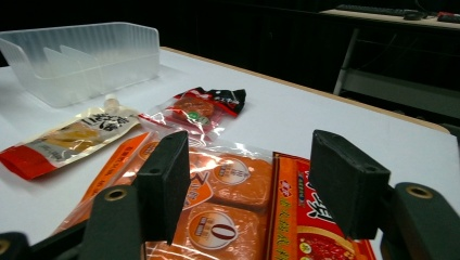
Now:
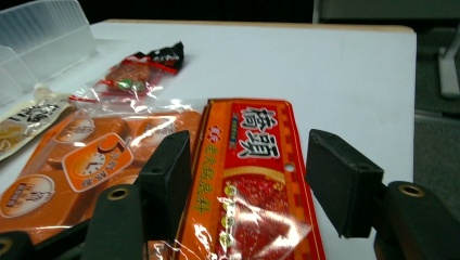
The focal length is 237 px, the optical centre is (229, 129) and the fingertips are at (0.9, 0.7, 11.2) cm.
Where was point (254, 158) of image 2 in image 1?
[323, 221]
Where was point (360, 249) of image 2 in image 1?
out of view
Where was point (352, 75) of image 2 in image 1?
[401, 161]
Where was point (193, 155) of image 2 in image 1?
[270, 205]
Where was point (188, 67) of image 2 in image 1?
[246, 114]
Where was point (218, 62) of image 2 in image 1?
[275, 116]
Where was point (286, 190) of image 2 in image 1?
[356, 259]
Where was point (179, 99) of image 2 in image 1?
[243, 144]
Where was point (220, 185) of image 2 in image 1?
[295, 240]
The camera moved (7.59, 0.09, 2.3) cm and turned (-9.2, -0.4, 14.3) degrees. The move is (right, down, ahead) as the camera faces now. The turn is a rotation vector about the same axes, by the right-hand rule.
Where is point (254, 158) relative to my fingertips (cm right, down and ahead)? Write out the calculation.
In image 1: (323, 221)
Lens distortion: small
Corrected for the turn = (323, 221) rotated by (9.2, 0.4, -14.3) degrees = (336, 155)
Shift in x = 336 - 254 = 82 px
Pixels from centre = 336 - 229 = 107 px
Depth = (focal length * move right - pixels from centre * move ahead) / shift = (237 * 7.59 - 107 * 2.3) / 82 = (1798.83 - 246.1) / 82 = 1552.73 / 82 = 18.9 cm
Right of the camera = (x - centre x) * depth / focal length = (254 - 229) * 18.9 / 237 = 2.0 cm
Down from the camera = (y - centre y) * depth / focal length = (158 - 129) * 18.9 / 237 = 2.3 cm
From the fingertips = (right, down, depth) - fingertips = (2.0, 2.3, 18.9) - (0.9, 0.7, 11.2) = (1.1, 1.6, 7.7) cm
Is that point where the fingertips would close? no
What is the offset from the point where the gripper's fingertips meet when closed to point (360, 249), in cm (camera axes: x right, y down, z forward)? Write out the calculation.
In image 1: out of view, so can't triangulate
Depth: about 13.9 cm
Right of the camera = (x - centre x) * depth / focal length = (360 - 229) * 13.9 / 237 = 7.7 cm
Down from the camera = (y - centre y) * depth / focal length = (249 - 129) * 13.9 / 237 = 7.0 cm
From the fingertips = (right, down, depth) - fingertips = (7.7, 7.0, 13.9) - (0.9, 0.7, 11.2) = (6.8, 6.3, 2.7) cm
Is that point where the fingertips would close? no
